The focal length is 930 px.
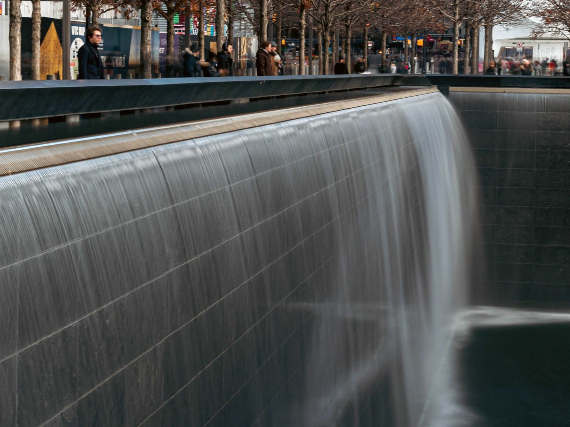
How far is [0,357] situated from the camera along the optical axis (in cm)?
308

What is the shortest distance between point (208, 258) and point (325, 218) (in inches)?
106

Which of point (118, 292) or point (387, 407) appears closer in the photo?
point (118, 292)

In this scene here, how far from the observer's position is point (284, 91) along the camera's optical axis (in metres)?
9.98

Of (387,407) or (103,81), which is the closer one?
(103,81)

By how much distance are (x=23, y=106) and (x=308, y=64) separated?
30.0m

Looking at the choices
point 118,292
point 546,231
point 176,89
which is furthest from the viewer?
point 546,231

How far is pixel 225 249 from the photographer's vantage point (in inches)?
203

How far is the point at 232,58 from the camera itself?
59.8ft

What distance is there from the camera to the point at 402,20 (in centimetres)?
4512

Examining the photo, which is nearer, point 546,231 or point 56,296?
point 56,296

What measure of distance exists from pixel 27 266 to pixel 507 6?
34.3m

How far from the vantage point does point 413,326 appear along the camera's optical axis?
1157 cm

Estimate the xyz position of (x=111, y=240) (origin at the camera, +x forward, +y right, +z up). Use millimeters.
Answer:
(3810, -707, -112)

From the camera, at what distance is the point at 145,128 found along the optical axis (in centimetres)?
468

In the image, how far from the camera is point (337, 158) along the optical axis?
7.97 metres

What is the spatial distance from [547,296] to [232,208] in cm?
1294

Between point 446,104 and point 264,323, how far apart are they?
34.9 feet

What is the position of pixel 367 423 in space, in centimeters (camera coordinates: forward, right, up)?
(894, 79, -203)

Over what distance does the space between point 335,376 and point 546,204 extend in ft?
32.5

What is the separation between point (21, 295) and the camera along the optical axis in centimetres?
319

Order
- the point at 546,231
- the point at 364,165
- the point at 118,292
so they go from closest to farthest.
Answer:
the point at 118,292 < the point at 364,165 < the point at 546,231

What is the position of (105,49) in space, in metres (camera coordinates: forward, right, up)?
(23.05, -4.41, 4.04)
